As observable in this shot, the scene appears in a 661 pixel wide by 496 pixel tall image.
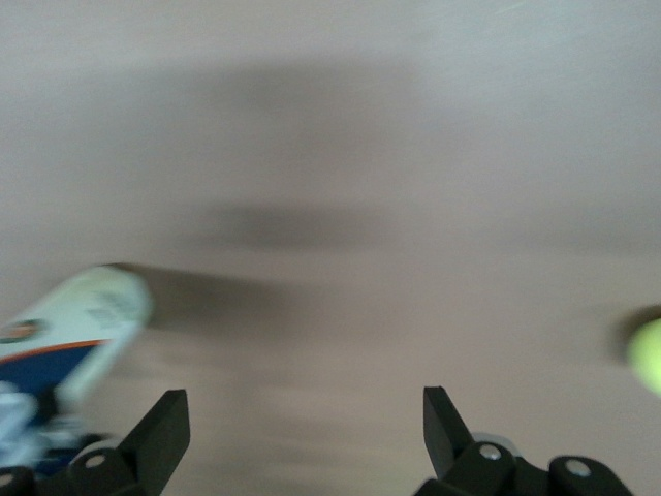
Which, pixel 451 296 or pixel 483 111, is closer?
pixel 483 111

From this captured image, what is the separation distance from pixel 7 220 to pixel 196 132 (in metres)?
0.222

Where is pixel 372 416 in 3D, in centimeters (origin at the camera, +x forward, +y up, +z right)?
(43.1, -18.1, 4.2)

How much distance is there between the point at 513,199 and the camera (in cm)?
31.2

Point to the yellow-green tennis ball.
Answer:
[647,357]

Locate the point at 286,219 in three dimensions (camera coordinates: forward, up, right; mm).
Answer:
(344, 26, -40)

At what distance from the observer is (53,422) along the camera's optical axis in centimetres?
26.9

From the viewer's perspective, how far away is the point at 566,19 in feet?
0.843

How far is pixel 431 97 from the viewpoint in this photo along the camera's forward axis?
11.32 inches

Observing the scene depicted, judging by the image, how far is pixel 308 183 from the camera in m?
0.328

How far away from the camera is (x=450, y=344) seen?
14.88 inches

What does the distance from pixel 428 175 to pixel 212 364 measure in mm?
296

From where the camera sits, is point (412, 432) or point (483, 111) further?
point (412, 432)

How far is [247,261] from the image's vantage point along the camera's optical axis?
36.7cm

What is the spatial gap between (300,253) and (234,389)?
0.189m

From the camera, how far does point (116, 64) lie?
0.307 m

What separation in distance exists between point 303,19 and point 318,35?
15 millimetres

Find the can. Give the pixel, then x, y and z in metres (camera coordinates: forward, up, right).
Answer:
[71, 324], at (0.308, -0.059, -0.203)

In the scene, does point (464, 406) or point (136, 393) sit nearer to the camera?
point (464, 406)
